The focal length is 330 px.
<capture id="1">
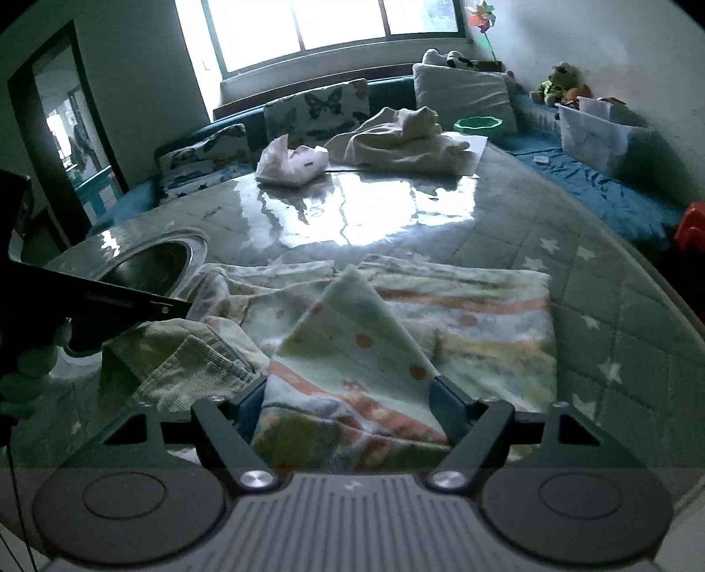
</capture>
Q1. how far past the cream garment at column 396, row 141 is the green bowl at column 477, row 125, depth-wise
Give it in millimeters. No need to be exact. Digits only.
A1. 998

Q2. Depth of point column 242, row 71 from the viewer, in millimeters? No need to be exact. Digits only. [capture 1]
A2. 2067

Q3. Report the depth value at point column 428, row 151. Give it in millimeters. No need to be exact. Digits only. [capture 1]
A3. 438

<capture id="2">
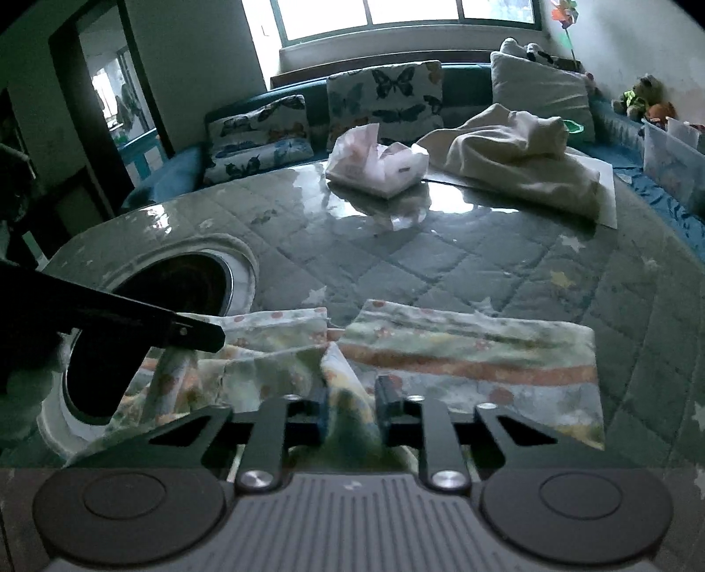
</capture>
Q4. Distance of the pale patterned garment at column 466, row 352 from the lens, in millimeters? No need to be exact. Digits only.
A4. 193

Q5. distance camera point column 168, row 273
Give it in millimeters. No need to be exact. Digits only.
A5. 351

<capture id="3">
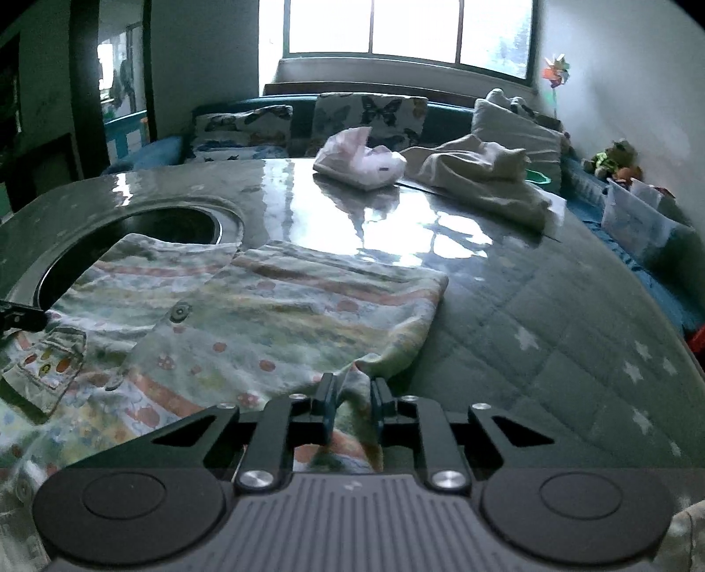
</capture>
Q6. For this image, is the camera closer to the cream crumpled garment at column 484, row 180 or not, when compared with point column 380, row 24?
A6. yes

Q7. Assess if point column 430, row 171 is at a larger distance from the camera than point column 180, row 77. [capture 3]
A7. no

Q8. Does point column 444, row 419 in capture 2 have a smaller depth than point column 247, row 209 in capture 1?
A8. yes

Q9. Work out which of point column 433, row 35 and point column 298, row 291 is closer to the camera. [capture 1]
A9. point column 298, row 291

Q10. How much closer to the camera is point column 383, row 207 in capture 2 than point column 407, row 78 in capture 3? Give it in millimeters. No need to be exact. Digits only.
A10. 1685

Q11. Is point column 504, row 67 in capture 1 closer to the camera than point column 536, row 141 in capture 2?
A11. no

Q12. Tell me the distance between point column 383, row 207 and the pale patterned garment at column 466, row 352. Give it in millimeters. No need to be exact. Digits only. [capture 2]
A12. 208

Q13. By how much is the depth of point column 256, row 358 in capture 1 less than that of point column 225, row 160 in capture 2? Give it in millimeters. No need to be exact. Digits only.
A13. 1350

